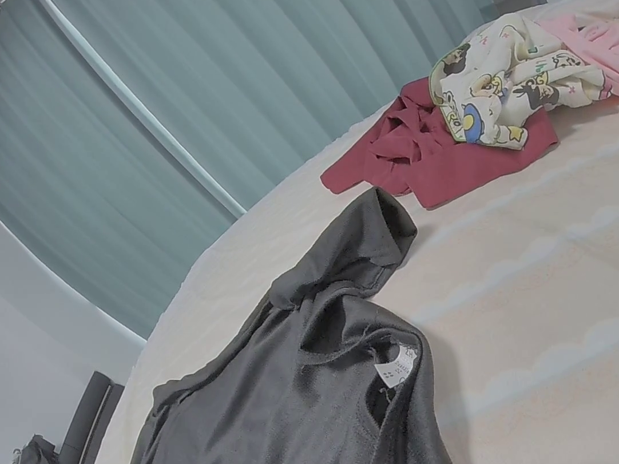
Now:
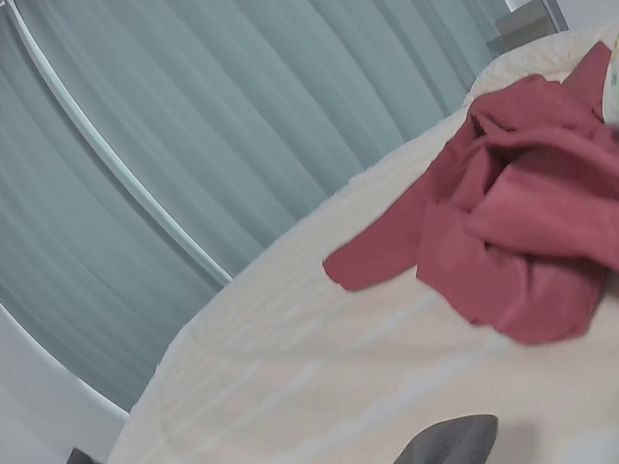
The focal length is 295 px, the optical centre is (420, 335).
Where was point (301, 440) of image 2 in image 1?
[304, 253]
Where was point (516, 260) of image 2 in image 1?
[390, 162]
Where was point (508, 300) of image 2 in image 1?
[386, 177]
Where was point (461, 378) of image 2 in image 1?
hidden
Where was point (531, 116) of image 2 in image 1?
[423, 96]
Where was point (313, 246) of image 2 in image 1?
[317, 176]
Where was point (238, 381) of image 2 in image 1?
[266, 251]
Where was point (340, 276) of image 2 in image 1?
[330, 183]
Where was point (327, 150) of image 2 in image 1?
[331, 100]
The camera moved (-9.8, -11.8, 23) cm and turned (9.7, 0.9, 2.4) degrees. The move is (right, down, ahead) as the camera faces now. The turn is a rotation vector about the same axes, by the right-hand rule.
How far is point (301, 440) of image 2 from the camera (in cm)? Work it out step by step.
Same point in image 1: (304, 253)
Lens distortion: too large to triangulate
Estimated depth ≈ 19.4 cm
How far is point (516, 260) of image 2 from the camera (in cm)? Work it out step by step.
Same point in image 1: (390, 162)
Lens distortion: too large to triangulate
Estimated depth ≈ 13.3 cm
